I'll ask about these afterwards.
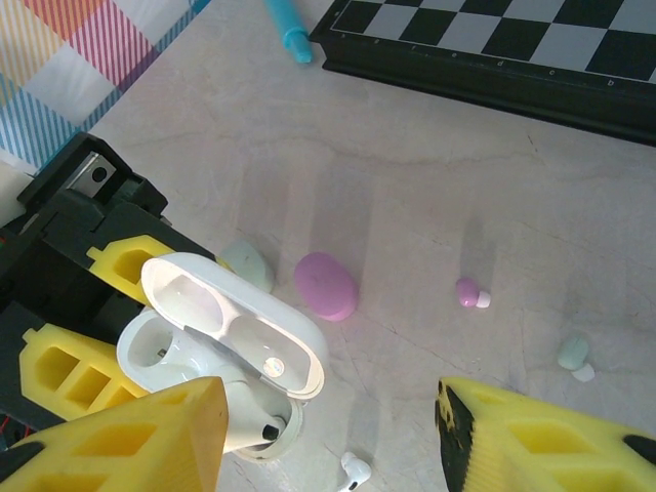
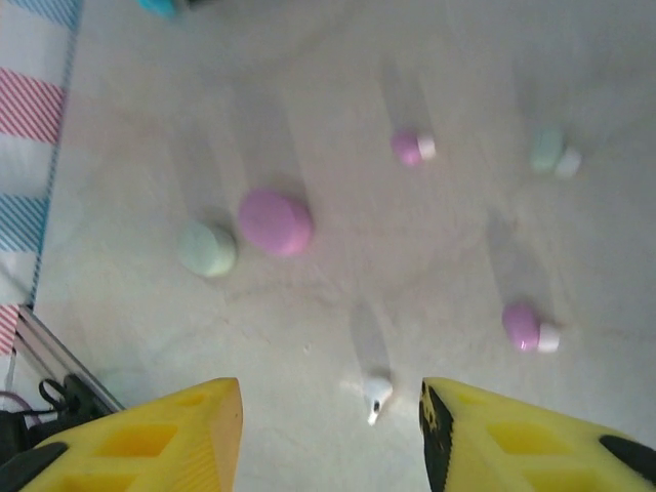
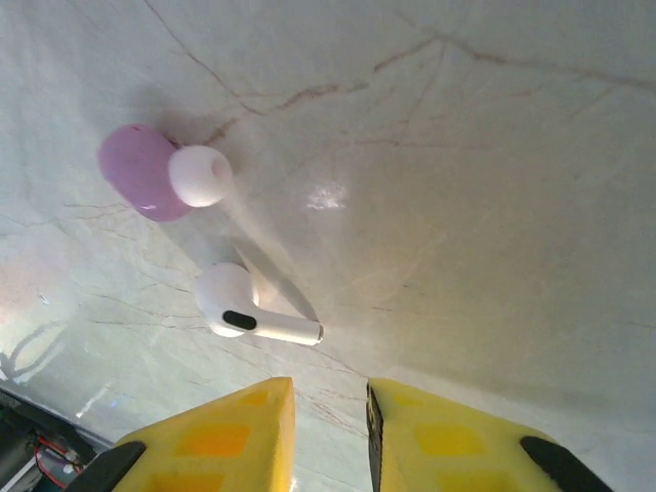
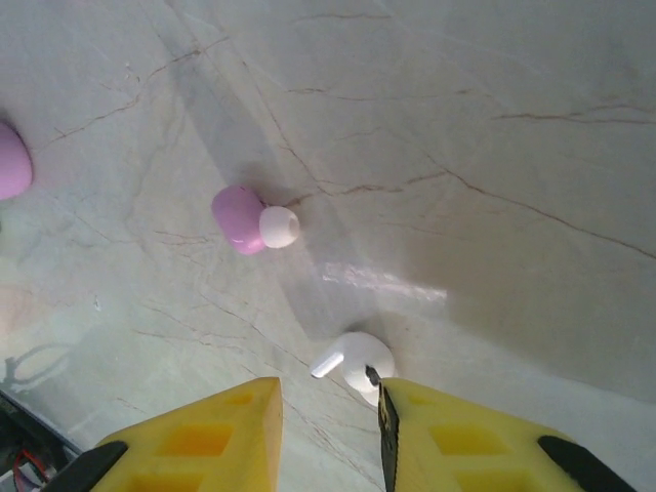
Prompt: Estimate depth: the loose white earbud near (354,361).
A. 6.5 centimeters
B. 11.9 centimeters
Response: B

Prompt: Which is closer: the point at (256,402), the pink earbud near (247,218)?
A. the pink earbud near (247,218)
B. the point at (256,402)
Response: B

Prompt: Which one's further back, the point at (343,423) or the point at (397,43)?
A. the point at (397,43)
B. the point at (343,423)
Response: B

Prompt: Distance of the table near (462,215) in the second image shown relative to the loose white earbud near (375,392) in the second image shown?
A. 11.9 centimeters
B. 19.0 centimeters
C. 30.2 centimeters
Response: A

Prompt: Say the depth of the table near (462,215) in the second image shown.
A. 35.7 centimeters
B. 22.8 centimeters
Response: B

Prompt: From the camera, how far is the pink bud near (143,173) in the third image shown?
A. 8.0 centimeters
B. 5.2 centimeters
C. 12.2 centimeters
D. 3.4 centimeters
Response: A

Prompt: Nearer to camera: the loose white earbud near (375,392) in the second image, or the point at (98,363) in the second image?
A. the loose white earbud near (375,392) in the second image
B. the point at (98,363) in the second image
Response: A

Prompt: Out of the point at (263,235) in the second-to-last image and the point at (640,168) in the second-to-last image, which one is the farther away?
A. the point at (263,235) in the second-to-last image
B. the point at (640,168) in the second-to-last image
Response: A

